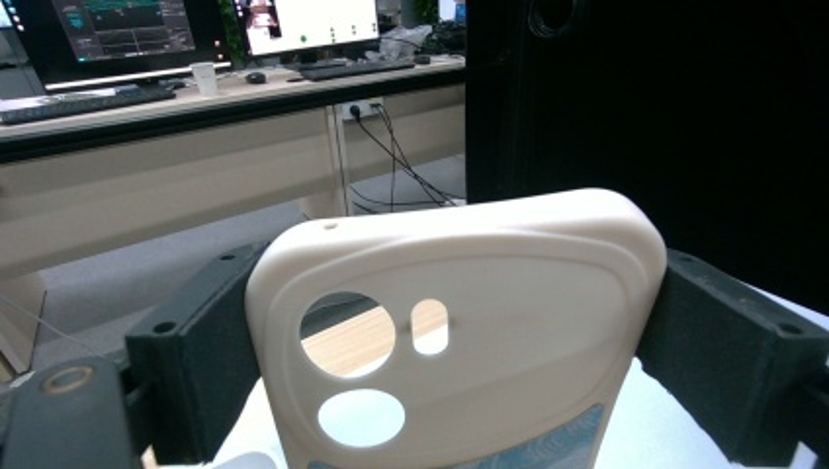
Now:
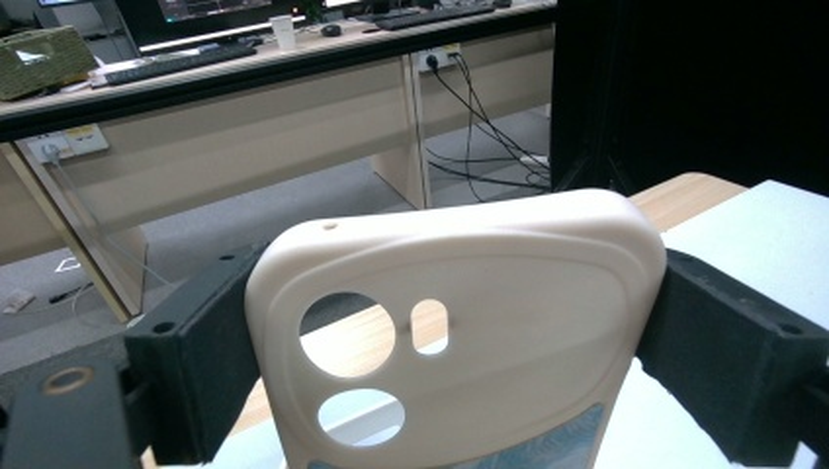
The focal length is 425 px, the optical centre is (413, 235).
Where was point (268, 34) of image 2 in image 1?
[191, 77]
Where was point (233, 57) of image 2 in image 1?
[151, 100]
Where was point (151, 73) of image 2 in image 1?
[55, 113]
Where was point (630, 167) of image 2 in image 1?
hidden
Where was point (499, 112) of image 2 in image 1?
[422, 158]
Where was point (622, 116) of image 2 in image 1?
[529, 166]
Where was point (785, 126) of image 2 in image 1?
[654, 179]
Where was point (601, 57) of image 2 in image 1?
[506, 114]
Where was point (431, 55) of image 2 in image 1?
[353, 105]
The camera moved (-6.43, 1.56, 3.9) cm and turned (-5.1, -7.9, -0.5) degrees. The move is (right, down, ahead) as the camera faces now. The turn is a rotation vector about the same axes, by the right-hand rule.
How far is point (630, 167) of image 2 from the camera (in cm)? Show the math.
Same point in image 1: hidden, so can't triangulate
Depth ≈ 141.9 cm
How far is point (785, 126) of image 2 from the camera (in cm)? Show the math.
Same point in image 1: (654, 179)
Lens distortion: small
Corrected for the turn = (654, 179) rotated by (5.1, 7.9, 0.5) degrees = (744, 135)
Shift in x = 744 − 785 = -41 px
Pixels from centre = 744 − 413 = 331 px
Depth = (focal length × move right − pixels from centre × move ahead) ÷ shift = (425 × (-6.43) − 331 × 3.9) ÷ (-41) = (-2732.75 − 1290.9) ÷ (-41) = -4023.65 ÷ (-41) = 98.1 cm
